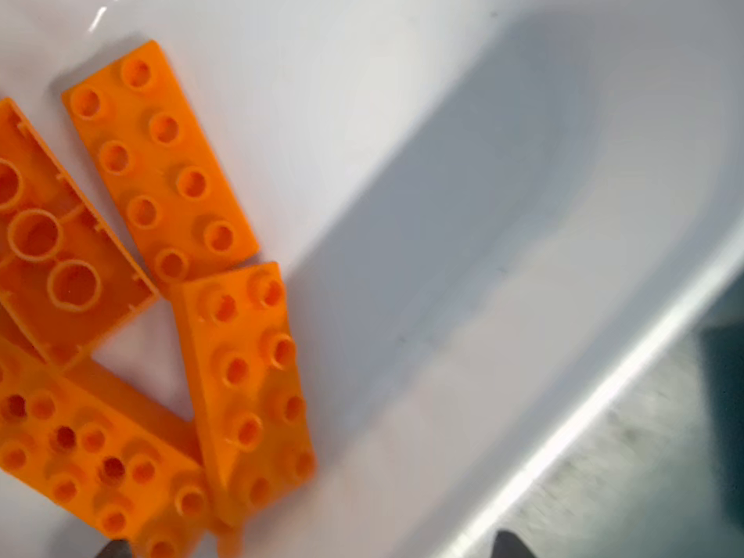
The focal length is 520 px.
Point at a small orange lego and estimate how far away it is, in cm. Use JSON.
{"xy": [129, 109], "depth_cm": 14.5}
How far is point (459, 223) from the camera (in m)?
0.164
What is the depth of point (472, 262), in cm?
16.3
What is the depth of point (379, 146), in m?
0.161
